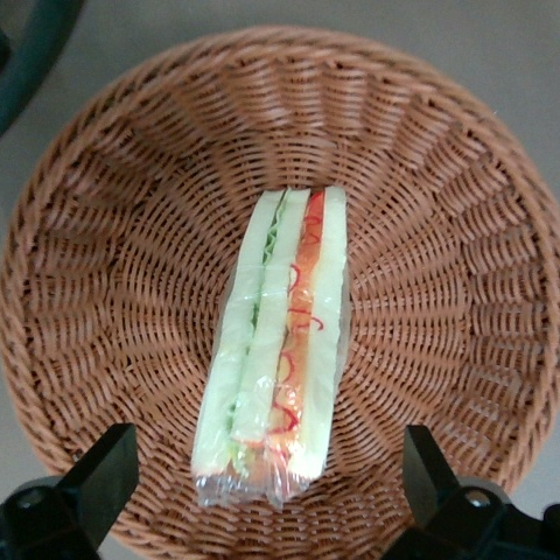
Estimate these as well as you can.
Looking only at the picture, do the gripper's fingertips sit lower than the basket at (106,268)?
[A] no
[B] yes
B
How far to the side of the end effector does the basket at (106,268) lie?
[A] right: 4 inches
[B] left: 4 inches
B
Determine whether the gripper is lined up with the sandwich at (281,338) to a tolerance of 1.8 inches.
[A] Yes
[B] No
A
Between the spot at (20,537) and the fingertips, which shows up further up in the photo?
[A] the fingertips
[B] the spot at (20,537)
A
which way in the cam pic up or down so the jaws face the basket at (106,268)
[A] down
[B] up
B
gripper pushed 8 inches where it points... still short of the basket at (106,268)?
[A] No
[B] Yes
A
